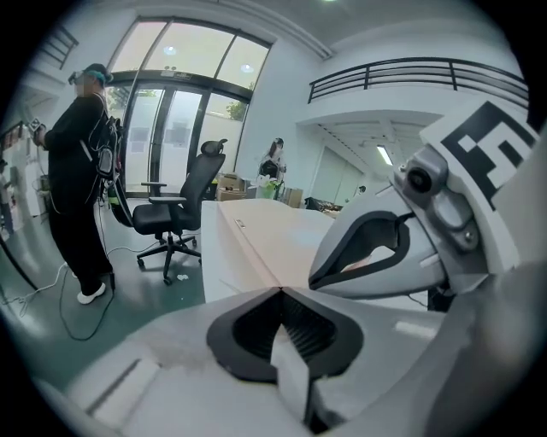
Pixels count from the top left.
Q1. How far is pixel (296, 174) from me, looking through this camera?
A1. 3.28 m

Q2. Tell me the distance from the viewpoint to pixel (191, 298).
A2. 0.76 m

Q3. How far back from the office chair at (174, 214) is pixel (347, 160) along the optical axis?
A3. 3.22 m

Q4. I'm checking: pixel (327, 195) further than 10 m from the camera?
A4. No

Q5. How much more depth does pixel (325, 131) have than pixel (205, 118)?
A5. 1.08 m

